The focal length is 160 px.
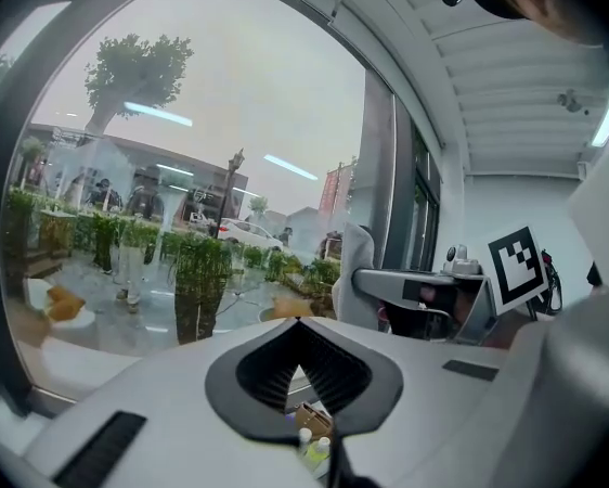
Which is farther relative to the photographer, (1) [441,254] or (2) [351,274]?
(1) [441,254]

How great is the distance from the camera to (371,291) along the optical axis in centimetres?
17.2

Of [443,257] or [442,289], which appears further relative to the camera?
[443,257]

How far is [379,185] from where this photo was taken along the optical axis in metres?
0.983

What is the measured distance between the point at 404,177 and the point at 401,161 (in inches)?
4.77

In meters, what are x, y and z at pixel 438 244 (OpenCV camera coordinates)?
(1.360, 0.012, 1.418)

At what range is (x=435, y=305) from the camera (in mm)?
130

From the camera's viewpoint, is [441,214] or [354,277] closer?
[354,277]

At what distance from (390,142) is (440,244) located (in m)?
1.137

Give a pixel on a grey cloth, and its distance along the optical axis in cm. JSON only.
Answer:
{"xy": [354, 253], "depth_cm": 19.7}

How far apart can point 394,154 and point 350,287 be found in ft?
3.754

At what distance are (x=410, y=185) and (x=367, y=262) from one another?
98.3cm

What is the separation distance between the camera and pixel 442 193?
55.68 inches

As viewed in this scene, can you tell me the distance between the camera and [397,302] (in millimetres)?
152

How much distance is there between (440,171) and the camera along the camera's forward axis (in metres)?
1.282

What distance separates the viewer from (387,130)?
3.215ft

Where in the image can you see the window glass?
(160, 181)

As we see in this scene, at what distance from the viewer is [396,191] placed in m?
0.933

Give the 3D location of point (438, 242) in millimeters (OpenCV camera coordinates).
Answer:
(1365, -10, 1423)
